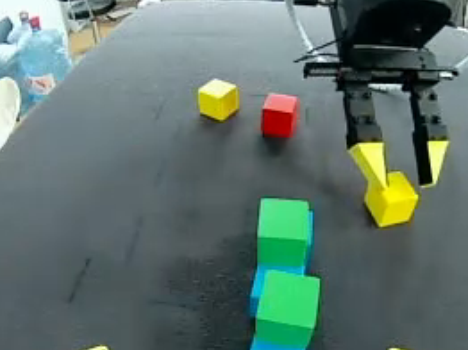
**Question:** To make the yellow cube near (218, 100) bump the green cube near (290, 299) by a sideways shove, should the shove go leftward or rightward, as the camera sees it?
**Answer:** Rightward

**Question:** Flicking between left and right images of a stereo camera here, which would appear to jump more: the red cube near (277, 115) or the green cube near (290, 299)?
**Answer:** The green cube

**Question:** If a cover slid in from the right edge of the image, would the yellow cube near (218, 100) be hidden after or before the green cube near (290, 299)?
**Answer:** After

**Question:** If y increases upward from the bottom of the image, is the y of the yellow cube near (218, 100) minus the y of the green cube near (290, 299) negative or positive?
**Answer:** Positive

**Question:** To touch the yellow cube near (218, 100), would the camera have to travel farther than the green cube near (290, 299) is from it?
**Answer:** Yes

